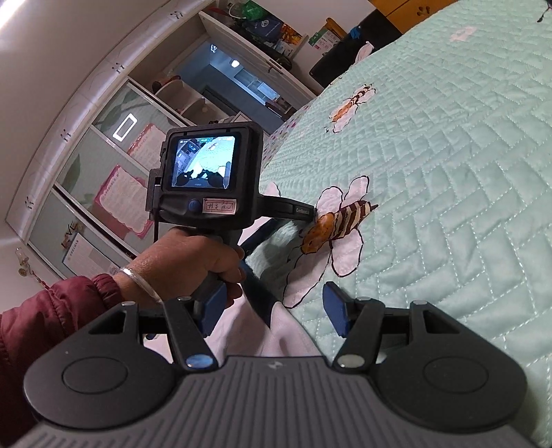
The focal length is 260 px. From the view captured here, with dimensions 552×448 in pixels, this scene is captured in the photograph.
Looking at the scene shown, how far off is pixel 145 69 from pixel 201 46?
903mm

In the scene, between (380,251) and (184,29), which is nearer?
(380,251)

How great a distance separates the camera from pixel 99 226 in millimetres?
2090

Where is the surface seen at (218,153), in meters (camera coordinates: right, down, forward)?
(-0.045, -0.056, 0.189)

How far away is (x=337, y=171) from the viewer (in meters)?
0.282

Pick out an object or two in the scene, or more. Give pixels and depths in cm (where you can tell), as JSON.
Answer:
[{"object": "navy strip", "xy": [257, 293]}, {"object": "white cloth", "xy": [286, 336], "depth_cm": 16.3}, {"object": "wooden cabinet", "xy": [414, 10]}]

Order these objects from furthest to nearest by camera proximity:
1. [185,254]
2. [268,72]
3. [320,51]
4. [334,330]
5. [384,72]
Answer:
[268,72] → [320,51] → [384,72] → [185,254] → [334,330]

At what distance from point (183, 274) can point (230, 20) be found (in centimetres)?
309.0

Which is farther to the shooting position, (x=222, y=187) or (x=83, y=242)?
(x=83, y=242)

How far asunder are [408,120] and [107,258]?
269.9 centimetres

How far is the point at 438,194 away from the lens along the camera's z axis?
128 millimetres

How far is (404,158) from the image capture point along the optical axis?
181 mm

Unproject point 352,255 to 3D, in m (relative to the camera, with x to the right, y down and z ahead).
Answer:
(0.050, 0.020, 0.164)

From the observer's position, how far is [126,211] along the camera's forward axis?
84.83 inches

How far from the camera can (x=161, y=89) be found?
2136 mm

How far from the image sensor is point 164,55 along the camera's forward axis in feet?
7.396

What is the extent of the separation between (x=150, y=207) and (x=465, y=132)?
0.848ft

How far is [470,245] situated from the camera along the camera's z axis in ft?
0.299
